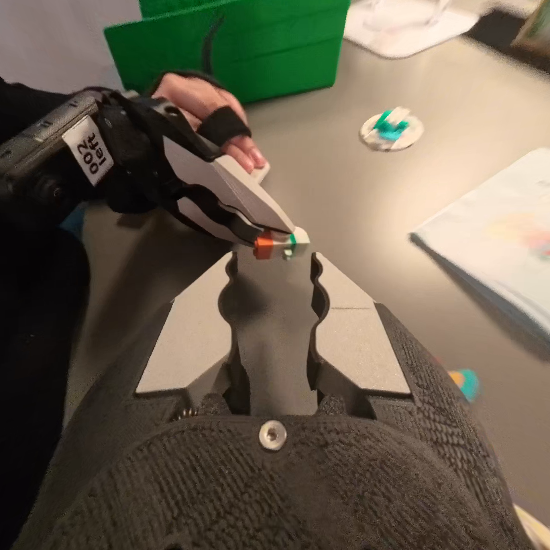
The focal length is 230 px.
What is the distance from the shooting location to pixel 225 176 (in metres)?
0.141

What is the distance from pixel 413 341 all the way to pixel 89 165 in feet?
0.748

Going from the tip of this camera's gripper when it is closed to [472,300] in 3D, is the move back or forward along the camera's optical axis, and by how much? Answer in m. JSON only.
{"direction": "forward", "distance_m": 0.019}

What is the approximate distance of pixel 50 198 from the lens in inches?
5.78

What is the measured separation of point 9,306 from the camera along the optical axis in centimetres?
16.1

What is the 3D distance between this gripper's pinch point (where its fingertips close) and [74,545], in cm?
13.3

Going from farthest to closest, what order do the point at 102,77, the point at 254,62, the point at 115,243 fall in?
the point at 102,77
the point at 254,62
the point at 115,243

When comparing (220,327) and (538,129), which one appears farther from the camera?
(538,129)

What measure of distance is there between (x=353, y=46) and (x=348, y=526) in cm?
55.6

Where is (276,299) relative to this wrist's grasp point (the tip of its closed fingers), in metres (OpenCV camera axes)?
(0.001, 0.034, 0.037)

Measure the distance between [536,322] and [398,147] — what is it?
20.3 cm

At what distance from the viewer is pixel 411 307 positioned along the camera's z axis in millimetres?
175

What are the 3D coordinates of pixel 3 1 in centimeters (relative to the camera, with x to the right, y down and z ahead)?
(-183.5, -184.9, 156.0)

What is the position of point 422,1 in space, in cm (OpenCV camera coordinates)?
(27.5, -50.9, 42.9)

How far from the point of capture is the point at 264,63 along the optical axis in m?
0.293

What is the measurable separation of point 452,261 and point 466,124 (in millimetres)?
196

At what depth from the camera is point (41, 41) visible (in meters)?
1.707

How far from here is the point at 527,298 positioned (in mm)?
157

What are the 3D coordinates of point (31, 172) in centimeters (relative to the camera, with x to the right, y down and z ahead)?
(-14.0, -5.9, 13.3)

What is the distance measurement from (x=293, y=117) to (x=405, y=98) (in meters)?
0.146

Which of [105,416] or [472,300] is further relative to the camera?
[472,300]

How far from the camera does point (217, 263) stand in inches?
4.72

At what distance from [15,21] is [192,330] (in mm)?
2998

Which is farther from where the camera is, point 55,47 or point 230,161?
point 55,47

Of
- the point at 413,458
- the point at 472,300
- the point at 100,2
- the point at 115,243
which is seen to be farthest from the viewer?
the point at 100,2

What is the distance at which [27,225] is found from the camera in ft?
0.460

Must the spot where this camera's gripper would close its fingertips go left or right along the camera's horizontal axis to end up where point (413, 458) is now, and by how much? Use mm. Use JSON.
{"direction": "right", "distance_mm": 28}
